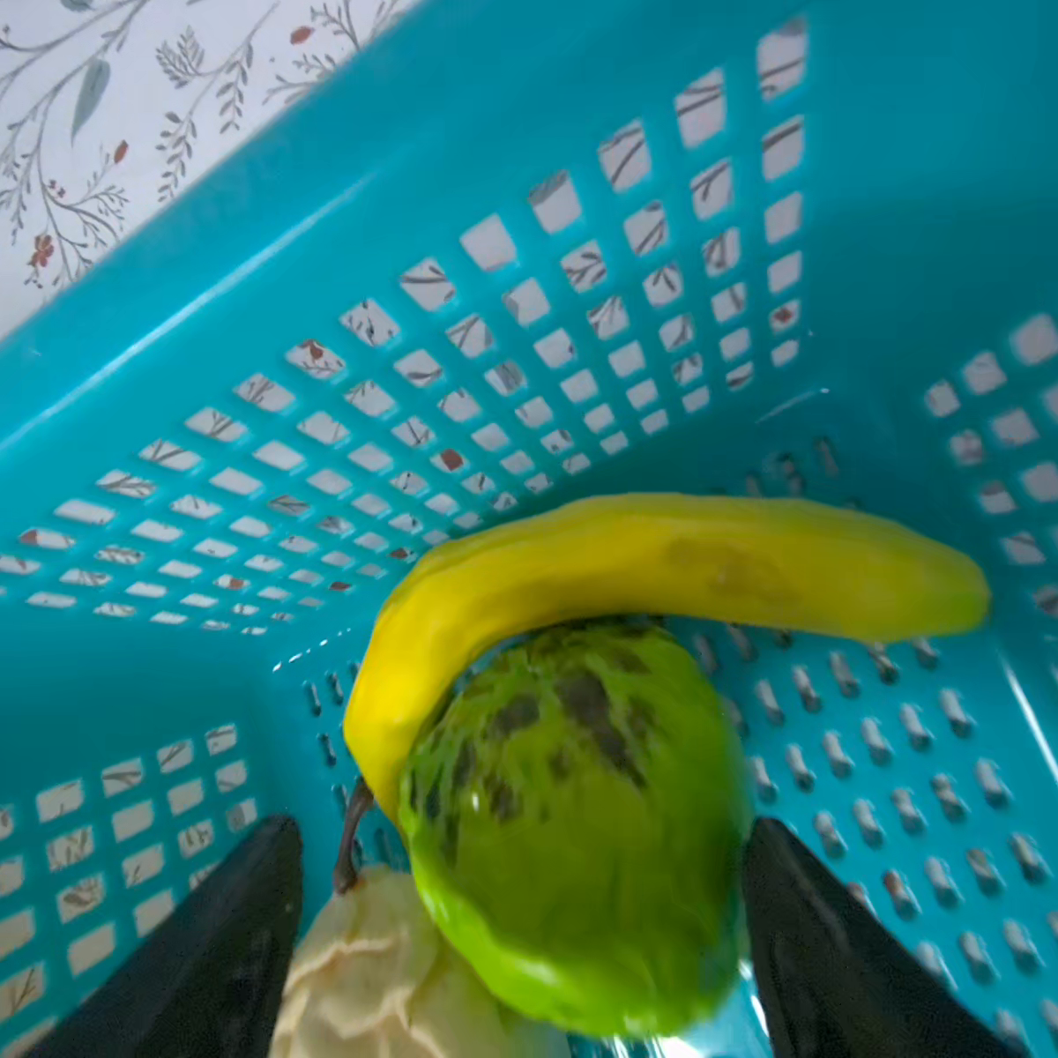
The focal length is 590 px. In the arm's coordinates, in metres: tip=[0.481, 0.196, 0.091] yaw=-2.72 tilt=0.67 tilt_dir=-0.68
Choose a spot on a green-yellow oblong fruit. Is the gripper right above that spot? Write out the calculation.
Green-yellow oblong fruit: pixel (572, 795)
Going straight down, the gripper lands at: (526, 840)
Gap right in the picture ≈ 0.006 m
Gap up in the picture ≈ 0.007 m
Picture right, in the arm's axes = (cos(yaw), sin(yaw)) = (cos(-2.72), sin(-2.72)) = (-0.912, -0.409)
Picture up, in the arm's axes = (-sin(yaw), cos(yaw)) = (0.409, -0.912)
Move = gap right × picture right + gap up × picture up = 0.006 × (-0.912, -0.409) + 0.007 × (0.409, -0.912) = (-0.003, -0.009) m
Target = tip + move = (0.481, 0.196) + (-0.003, -0.009) = (0.478, 0.187) m
Length of the move = √((-0.003)² + (-0.009)²) = 0.009 m
Lined up (within 0.02 m)? 0.009 < 0.02, so yes
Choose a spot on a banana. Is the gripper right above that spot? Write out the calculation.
Banana: pixel (778, 563)
Going straight down, the gripper lands at: (526, 840)
Gap right in the picture ≈ 0.042 m
Gap up in the picture ≈ 0.043 m
Picture right, in the arm's axes = (cos(yaw), sin(yaw)) = (cos(-2.72), sin(-2.72)) = (-0.912, -0.409)
Picture up, in the arm's axes = (-sin(yaw), cos(yaw)) = (0.409, -0.912)
Move = gap right × picture right + gap up × picture up = 0.042 × (-0.912, -0.409) + 0.043 × (0.409, -0.912) = (-0.021, -0.056) m
Target = tip + move = (0.481, 0.196) + (-0.021, -0.056) = (0.460, 0.140) m
Length of the move = √((-0.021)² + (-0.056)²) = 0.060 m
Lined up (within 0.02 m)? 0.060 ≥ 0.02, so no
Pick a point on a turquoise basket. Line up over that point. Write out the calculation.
Turquoise basket: pixel (614, 244)
Going straight down, the gripper lands at: (526, 840)
Gap right in the picture ≈ 0.018 m
Gap up in the picture ≈ 0.089 m
Picture right, in the arm's axes = (cos(yaw), sin(yaw)) = (cos(-2.72), sin(-2.72)) = (-0.912, -0.409)
Picture up, in the arm's axes = (-sin(yaw), cos(yaw)) = (0.409, -0.912)
Move = gap right × picture right + gap up × picture up = 0.018 × (-0.912, -0.409) + 0.089 × (0.409, -0.912) = (0.020, -0.089) m
Target = tip + move = (0.481, 0.196) + (0.020, -0.089) = (0.501, 0.107) m
Length of the move = √(0.020² + (-0.089)²) = 0.091 m
Lined up already (within 0.02 m)? 0.091 ≥ 0.02, so no
